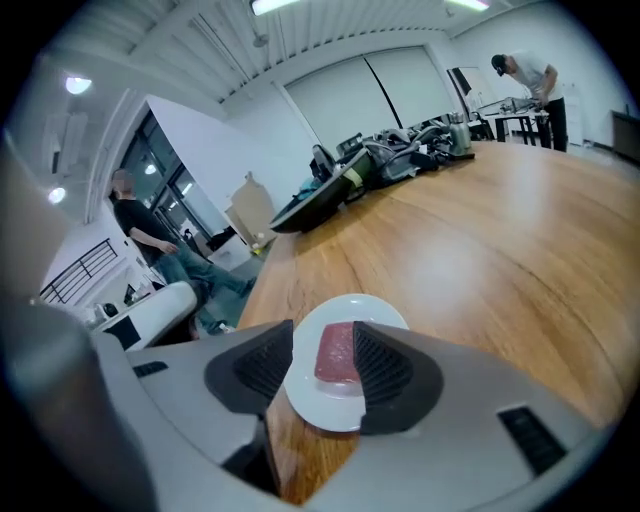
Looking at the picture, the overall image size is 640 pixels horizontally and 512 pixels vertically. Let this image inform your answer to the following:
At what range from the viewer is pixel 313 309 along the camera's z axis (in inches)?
9.31

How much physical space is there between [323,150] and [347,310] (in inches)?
18.84

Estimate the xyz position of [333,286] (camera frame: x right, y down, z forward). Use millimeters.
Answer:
(19, 59, 254)

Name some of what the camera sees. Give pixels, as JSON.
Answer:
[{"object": "person", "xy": [525, 75]}, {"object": "small white plate", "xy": [329, 412]}]

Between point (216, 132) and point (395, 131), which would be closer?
point (395, 131)

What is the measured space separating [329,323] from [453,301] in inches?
5.98

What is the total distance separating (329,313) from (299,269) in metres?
0.18

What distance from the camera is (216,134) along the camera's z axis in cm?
209.9

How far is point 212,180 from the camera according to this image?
2541 mm

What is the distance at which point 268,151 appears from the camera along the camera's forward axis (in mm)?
2420

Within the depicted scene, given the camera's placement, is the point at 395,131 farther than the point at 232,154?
No

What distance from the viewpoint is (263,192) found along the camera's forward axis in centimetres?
273.8

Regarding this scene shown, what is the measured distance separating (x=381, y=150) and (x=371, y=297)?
45.5 centimetres

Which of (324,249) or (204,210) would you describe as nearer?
(324,249)

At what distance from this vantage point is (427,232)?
22.4 cm

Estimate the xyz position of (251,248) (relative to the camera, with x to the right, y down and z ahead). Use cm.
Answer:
(-145.2, -7.3, 292.3)

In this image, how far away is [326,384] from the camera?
0.425 feet

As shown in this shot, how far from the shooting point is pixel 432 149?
1.225 ft
